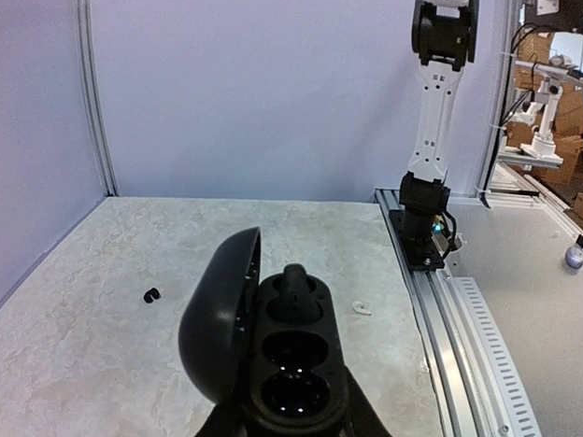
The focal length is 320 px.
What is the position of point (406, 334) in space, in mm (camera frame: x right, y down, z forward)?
(157, 159, 396)

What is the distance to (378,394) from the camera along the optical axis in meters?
0.321

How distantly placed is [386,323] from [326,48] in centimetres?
55.5

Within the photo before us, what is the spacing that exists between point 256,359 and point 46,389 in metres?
0.427

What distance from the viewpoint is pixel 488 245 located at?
1.876ft

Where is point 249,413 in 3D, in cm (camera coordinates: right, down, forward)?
(-0.9, 4.1, 5.9)

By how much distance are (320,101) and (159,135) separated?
411 millimetres

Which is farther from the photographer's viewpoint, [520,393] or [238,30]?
[238,30]

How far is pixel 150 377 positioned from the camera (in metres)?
0.334

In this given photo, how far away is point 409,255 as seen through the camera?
53.3 centimetres

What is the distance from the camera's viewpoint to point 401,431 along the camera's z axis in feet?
0.908

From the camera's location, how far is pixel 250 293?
0.082 meters

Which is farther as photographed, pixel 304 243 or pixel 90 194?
pixel 90 194

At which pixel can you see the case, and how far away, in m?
[296,371], 0.069 m

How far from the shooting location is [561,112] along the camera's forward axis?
268.0 centimetres

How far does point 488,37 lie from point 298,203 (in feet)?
1.985

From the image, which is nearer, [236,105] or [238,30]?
[238,30]

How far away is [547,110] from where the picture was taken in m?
0.937
